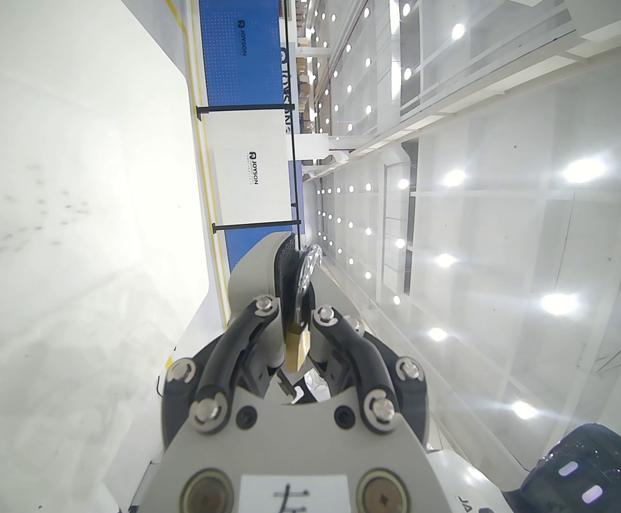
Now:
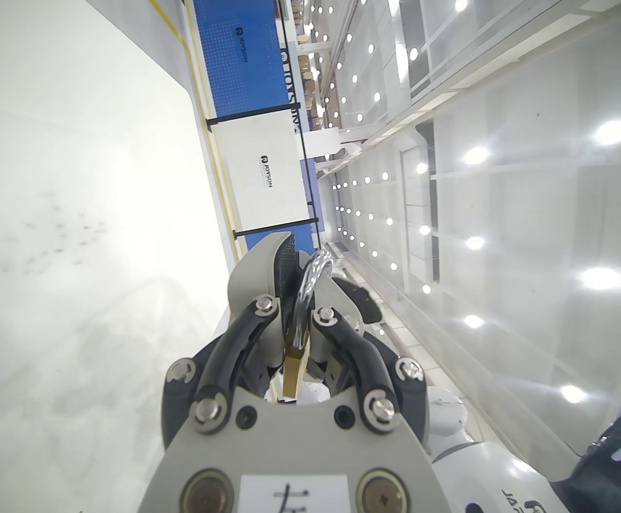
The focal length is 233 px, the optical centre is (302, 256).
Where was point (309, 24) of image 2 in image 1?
[311, 28]
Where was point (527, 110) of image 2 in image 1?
[505, 141]
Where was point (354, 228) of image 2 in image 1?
[334, 234]
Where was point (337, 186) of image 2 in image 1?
[322, 191]
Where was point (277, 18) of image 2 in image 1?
[281, 17]
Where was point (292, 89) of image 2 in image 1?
[287, 89]
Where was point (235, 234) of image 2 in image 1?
[214, 227]
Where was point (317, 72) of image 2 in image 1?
[313, 76]
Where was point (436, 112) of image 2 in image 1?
[422, 132]
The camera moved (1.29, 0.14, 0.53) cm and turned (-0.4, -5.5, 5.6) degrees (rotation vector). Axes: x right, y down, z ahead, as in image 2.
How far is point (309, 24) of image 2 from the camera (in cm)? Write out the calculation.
In image 1: (311, 28)
Lens distortion: too large to triangulate
Estimated depth ≈ 785.6 cm
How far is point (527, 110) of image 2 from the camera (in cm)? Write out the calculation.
In image 1: (505, 141)
Lens distortion: too large to triangulate
Estimated depth ≈ 430.2 cm
